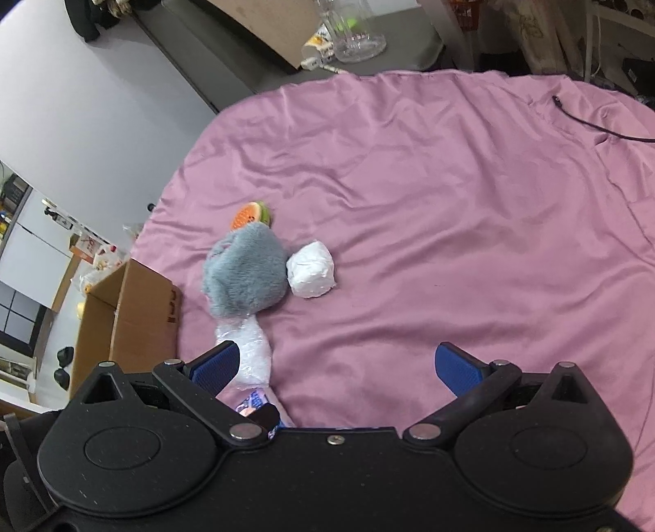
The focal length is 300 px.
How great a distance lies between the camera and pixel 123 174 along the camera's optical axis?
1180 millimetres

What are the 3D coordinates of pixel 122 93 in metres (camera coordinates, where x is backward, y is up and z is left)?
(-1.016, 0.856, 1.034)

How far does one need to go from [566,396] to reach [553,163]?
27.1 cm

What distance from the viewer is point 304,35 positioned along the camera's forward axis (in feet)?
2.124

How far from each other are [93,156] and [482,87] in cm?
152.8

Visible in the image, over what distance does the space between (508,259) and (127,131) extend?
5.293ft

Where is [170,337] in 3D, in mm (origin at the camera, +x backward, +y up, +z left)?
(-343, -86, 212)

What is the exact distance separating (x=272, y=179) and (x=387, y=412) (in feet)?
1.064

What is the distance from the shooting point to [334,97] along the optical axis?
1.416 ft

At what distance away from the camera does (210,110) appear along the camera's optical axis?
58.26 inches

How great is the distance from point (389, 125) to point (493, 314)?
0.856 feet

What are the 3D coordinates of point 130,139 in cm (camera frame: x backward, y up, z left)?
(-115.3, 64.4, 101.1)

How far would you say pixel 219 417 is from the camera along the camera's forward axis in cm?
6.0

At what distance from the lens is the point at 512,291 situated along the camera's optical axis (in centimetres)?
21.4

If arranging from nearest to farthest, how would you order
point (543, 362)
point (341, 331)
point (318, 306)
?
point (543, 362) < point (341, 331) < point (318, 306)

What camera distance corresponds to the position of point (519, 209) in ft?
0.776

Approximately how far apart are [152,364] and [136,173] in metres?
1.356

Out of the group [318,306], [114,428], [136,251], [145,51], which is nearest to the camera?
[114,428]

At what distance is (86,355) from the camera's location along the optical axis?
328mm

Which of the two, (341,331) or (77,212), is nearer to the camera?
(341,331)

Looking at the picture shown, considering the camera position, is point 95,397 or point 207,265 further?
point 207,265

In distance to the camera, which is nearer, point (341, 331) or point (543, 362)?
point (543, 362)

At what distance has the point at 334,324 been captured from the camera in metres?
0.261
